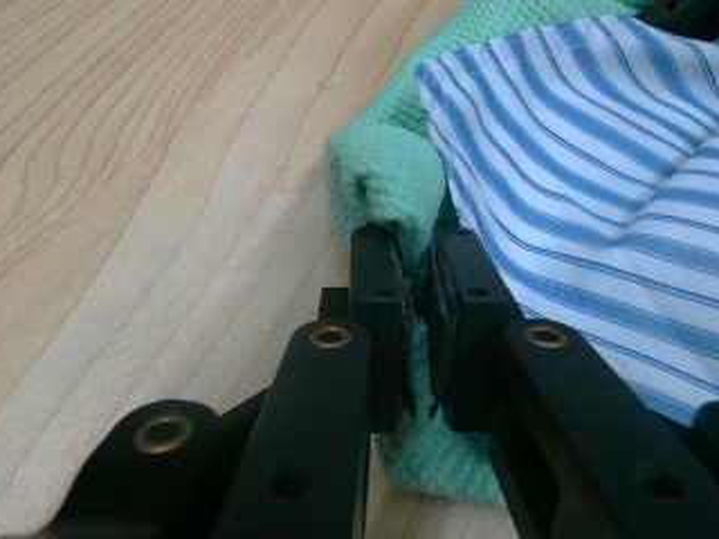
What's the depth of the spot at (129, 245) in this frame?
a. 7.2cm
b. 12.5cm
b.

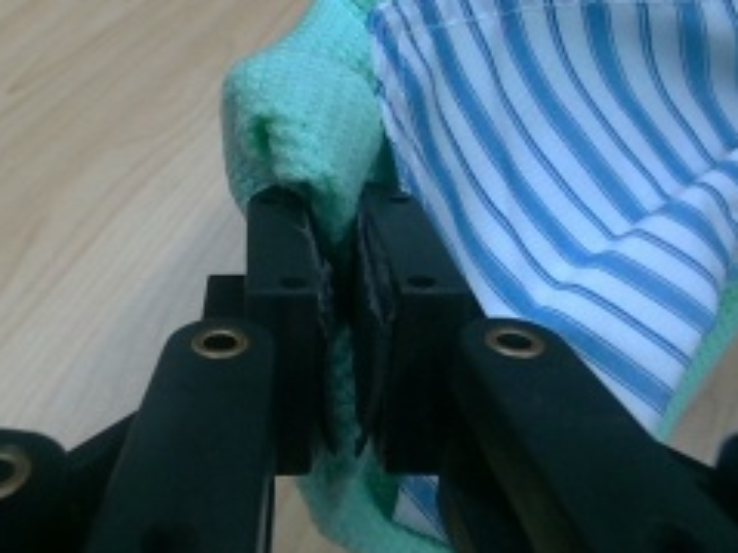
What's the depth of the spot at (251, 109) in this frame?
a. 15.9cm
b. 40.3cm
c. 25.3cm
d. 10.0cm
d.

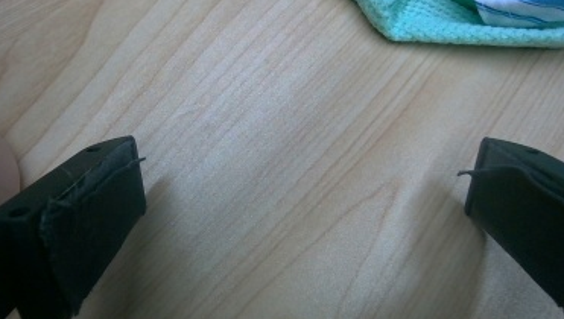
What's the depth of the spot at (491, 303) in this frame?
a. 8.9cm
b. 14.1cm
a.

